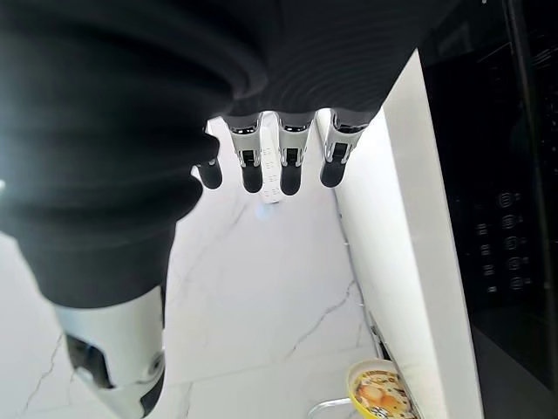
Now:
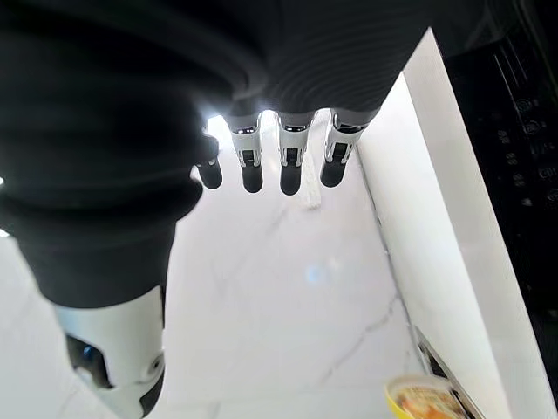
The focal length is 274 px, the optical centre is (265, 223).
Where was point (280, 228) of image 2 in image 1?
[244, 228]
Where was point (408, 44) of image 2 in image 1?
on the gripper
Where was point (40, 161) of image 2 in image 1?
on the gripper
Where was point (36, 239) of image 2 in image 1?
on the gripper
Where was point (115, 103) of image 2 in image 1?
on the gripper
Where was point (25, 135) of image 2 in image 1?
on the gripper
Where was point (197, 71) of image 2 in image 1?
on the gripper
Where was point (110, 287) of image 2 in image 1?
on the gripper
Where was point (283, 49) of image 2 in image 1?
on the gripper
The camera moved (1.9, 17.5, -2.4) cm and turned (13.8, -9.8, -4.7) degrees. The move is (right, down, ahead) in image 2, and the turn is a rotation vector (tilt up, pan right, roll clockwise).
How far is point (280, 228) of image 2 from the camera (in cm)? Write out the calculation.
In image 1: (244, 228)
Lens distortion: small
Without the rotation = (244, 228) rotated by (-13.8, 9.8, 4.7) degrees = (288, 296)
Disparity in y = 296 − 228 = 68 px
Pixels from centre = 296 − 223 = 73 px
Depth = (focal length × move down − pixels from centre × move ahead) / disparity = (274 × 17.5 − 73 × (-2.4)) / 68 = (4795 − (-175.2)) / 68 = 4970.2 / 68 = 73.1 cm
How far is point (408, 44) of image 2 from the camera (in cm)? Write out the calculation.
In image 1: it moves with the camera, so can't triangulate
Depth by eye ≈ 6.4 cm
